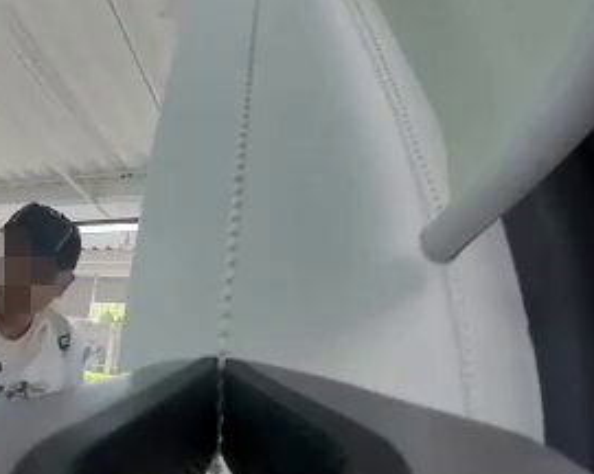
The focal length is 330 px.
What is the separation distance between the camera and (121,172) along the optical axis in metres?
2.575

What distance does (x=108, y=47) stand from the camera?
4.650ft

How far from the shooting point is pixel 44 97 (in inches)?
64.43

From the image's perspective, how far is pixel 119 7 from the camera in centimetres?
121.8

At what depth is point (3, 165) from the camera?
7.220ft

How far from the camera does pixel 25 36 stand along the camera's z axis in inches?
47.31

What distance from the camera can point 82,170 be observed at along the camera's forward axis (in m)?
2.460

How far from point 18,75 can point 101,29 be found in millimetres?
720

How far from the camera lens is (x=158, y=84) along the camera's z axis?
172.7 cm

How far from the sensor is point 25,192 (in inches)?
97.76

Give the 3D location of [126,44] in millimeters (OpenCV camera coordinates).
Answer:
(-881, -1032, 1430)

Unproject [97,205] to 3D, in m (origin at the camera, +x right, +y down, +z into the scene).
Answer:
(-1.807, -0.270, 2.646)

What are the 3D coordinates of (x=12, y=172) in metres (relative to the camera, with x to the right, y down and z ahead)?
(-2.624, -0.567, 2.319)
